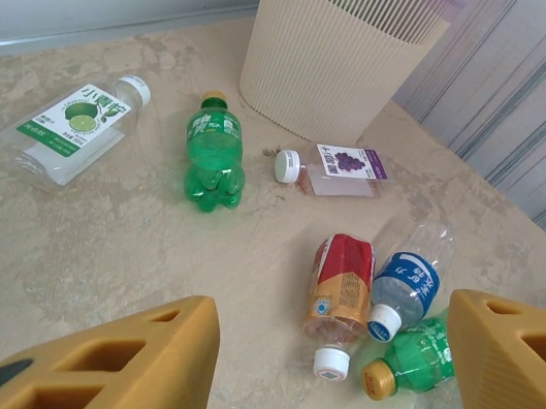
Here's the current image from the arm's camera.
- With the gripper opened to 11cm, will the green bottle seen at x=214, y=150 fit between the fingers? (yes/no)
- yes
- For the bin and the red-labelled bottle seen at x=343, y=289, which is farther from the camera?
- the bin
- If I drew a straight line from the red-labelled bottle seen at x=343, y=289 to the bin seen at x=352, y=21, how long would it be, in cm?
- about 28.1cm
